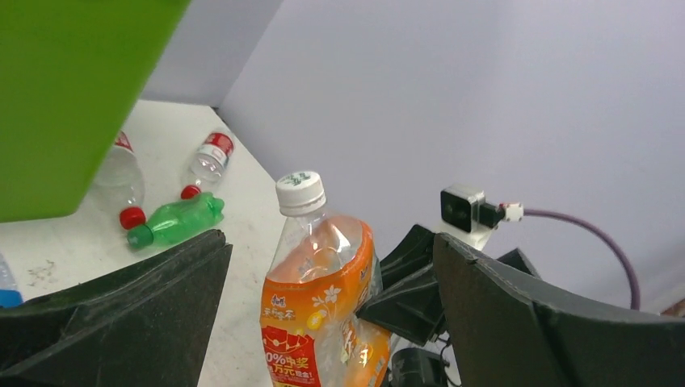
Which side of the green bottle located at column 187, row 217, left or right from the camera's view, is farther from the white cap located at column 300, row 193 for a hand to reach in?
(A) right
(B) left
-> B
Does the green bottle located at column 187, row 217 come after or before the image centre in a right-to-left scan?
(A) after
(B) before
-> A
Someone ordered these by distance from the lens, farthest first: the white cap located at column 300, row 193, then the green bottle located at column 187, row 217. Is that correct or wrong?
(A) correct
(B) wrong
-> B
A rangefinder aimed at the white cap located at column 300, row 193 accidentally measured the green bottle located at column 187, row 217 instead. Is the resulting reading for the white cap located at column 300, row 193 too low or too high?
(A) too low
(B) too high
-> B
